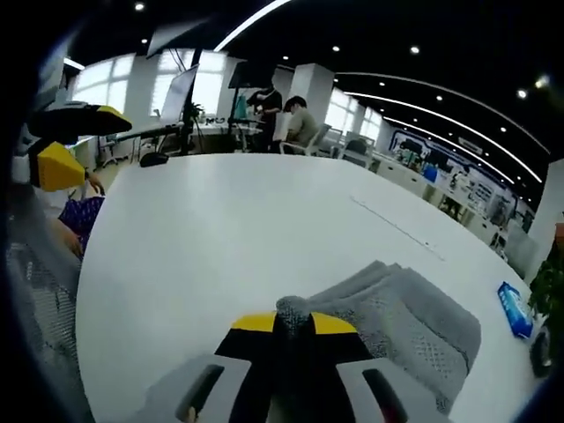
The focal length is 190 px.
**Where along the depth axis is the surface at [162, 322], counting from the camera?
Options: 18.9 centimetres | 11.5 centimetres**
11.5 centimetres

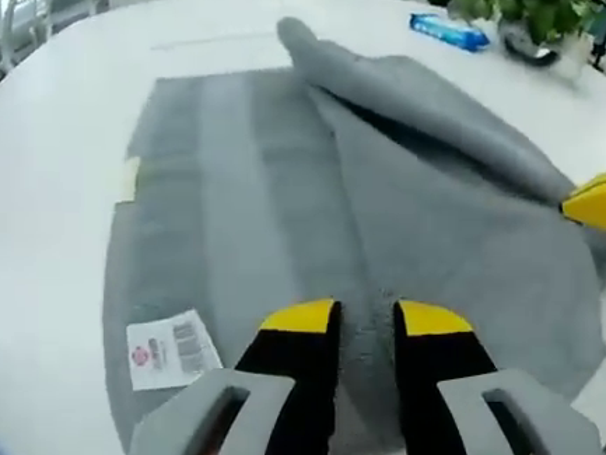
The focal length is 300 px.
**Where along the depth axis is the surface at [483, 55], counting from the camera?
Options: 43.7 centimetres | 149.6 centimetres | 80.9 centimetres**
43.7 centimetres

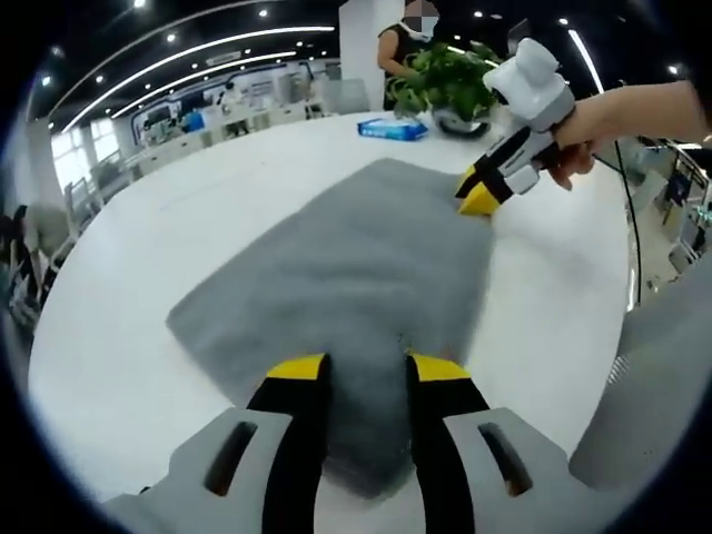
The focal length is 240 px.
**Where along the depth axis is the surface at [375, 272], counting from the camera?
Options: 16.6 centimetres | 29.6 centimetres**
16.6 centimetres

